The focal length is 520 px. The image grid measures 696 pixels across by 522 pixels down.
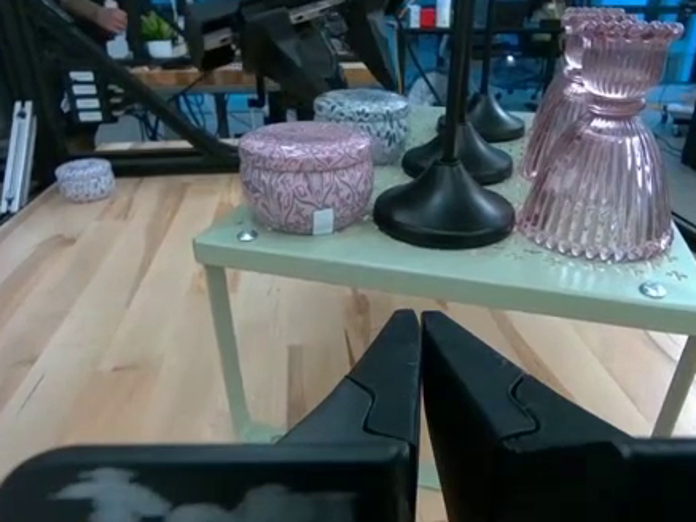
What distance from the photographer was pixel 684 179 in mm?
3052

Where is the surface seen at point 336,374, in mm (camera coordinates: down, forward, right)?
(78, 362, -7)

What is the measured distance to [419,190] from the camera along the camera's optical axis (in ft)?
0.774

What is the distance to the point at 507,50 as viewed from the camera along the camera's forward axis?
4.234m

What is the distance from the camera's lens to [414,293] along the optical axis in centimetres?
21.1

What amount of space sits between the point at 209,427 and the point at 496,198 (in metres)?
0.217

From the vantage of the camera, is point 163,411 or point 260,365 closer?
point 163,411

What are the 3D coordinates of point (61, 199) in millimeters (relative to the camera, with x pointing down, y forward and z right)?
(-77, 667, -356)

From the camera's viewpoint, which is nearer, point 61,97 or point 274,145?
point 274,145

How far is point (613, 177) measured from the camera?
207 mm

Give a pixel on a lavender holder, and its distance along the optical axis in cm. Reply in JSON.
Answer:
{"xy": [306, 177], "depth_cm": 22.2}

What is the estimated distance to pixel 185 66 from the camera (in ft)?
5.486

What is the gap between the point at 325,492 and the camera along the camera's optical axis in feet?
0.116

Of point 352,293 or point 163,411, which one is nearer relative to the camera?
point 163,411

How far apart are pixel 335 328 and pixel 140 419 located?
0.149 meters

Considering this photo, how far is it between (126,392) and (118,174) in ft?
1.537

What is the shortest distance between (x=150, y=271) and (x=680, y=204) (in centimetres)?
299.5

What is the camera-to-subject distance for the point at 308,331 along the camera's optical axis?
40.6 centimetres
